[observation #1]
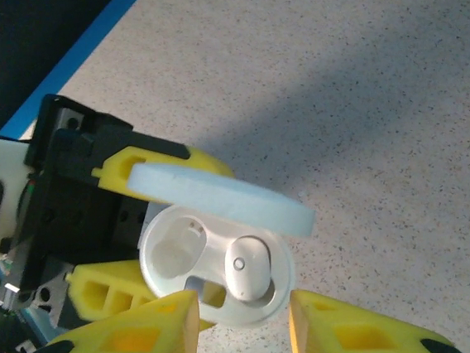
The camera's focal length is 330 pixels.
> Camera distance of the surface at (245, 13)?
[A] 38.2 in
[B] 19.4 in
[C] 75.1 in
[B]
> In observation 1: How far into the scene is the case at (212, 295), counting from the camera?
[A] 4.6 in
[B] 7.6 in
[A]
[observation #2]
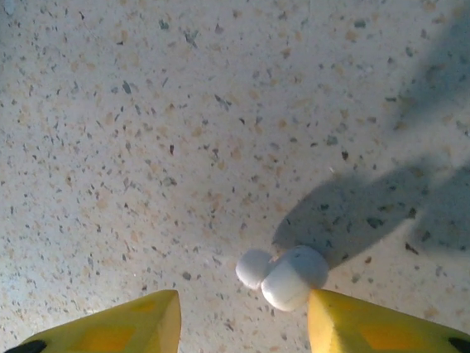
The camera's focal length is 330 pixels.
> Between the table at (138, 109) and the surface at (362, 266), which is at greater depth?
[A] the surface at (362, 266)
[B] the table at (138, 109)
[B]
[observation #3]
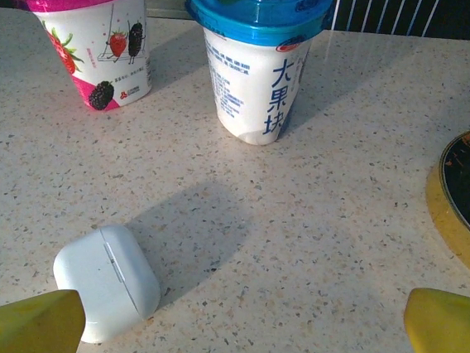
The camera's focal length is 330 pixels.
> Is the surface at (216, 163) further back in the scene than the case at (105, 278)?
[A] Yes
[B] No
[A]
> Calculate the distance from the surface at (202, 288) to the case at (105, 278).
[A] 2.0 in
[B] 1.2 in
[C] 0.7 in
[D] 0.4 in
[A]
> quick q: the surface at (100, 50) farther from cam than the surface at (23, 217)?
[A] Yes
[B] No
[A]
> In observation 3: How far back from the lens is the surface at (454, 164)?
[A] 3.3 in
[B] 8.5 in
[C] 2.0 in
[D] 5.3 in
[B]
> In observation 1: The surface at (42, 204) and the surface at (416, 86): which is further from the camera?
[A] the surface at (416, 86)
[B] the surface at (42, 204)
[A]
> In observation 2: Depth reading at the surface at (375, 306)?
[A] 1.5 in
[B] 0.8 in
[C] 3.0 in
[C]
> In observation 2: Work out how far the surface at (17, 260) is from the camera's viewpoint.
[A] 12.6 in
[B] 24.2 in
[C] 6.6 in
[C]
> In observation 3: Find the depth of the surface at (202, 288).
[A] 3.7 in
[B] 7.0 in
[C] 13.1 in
[B]
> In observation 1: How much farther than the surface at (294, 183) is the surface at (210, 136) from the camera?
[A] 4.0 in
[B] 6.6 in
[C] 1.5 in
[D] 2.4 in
[D]
